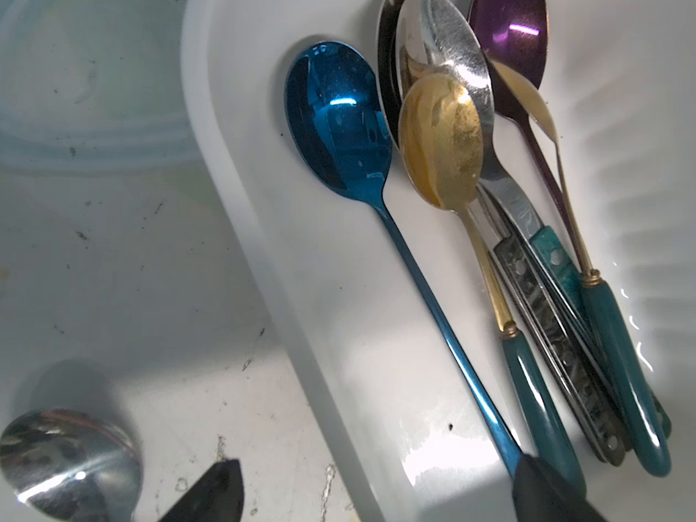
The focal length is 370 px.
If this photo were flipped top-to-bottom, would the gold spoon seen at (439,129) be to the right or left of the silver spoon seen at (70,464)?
right
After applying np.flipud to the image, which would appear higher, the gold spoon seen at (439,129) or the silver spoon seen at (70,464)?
the silver spoon
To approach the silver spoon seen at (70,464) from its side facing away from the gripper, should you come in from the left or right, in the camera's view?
left
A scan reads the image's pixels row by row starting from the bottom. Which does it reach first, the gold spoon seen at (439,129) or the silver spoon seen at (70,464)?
the silver spoon
